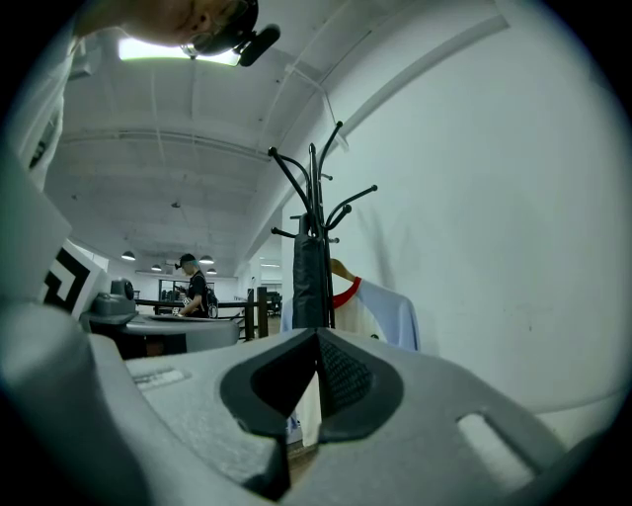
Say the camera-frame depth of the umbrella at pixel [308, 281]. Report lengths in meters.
0.330 meters
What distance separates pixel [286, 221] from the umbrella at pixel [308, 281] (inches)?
54.2 inches
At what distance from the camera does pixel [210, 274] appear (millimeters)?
5215 millimeters
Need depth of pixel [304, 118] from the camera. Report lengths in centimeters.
151.8 centimeters
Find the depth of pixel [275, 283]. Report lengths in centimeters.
567.0 centimeters
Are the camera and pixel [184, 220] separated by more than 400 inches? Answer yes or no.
no
